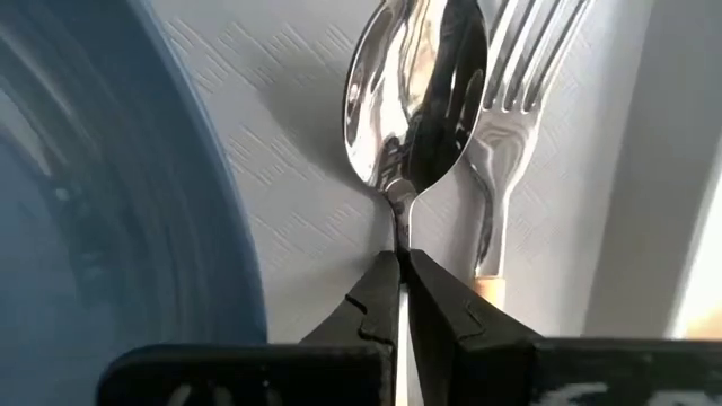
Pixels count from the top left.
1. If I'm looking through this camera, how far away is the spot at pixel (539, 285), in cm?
~13.4 cm
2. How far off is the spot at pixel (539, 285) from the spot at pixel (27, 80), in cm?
~15.8 cm
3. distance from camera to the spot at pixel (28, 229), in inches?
~3.4 in
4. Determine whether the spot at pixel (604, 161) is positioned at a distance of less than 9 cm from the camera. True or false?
false
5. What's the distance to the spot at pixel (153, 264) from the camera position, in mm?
~96 mm
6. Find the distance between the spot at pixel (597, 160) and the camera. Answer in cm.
~12.3 cm
